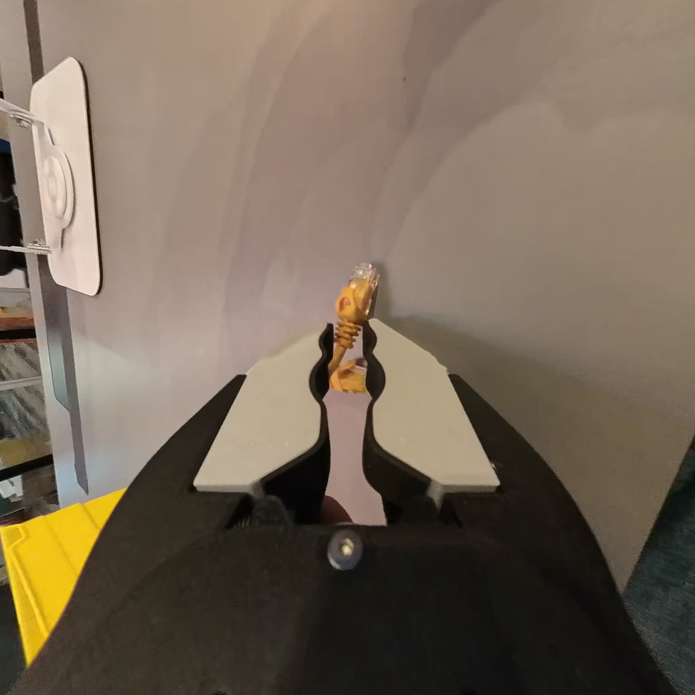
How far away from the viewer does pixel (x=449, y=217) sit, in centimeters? It's 12.1 cm away.
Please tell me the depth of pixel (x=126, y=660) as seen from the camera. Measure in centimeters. About 3.8 cm.
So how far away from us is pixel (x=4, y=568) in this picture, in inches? 147.4 in, roughly.
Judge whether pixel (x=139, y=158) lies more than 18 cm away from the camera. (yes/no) Yes.
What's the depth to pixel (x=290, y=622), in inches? The depth is 1.6 in.
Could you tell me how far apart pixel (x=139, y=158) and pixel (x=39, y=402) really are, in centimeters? My estimate is 482.0 cm.
